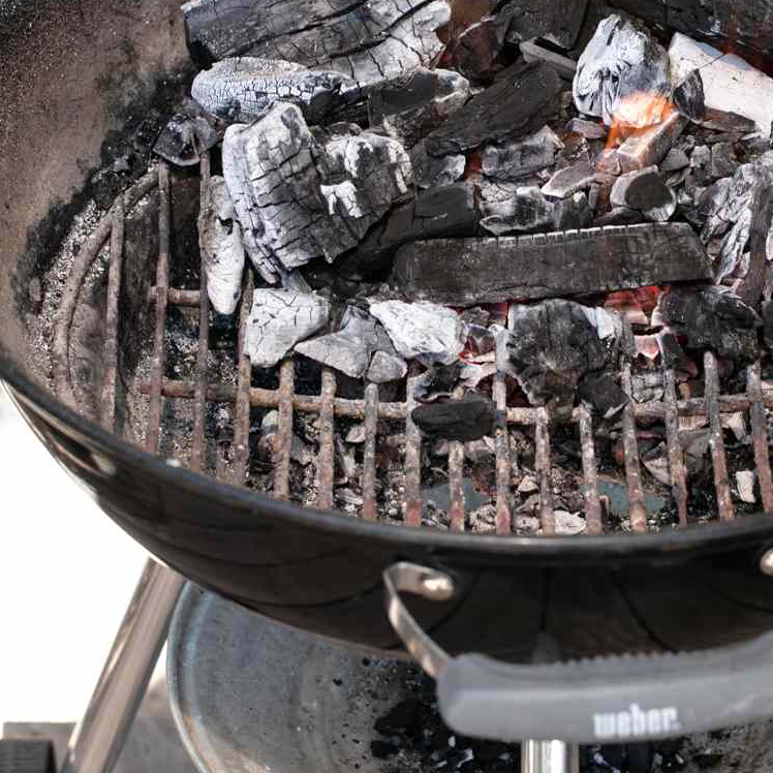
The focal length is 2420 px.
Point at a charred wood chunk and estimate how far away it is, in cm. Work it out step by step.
Location: (551, 265)
Edge pixels: (393, 277), (703, 252)
Apparent size = √((703 - 393)² + (277 - 252)²) = 311 px
Actual size ≈ 14.2 cm
Distance = focal length × actual size / apparent size = 2420 × 14.2 / 311 = 110.5 cm
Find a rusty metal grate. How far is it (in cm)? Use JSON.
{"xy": [525, 420], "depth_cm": 108.1}
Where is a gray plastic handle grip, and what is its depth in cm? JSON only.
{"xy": [627, 693], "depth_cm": 87.8}
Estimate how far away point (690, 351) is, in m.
1.109
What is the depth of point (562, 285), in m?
1.104
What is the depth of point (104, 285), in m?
1.126
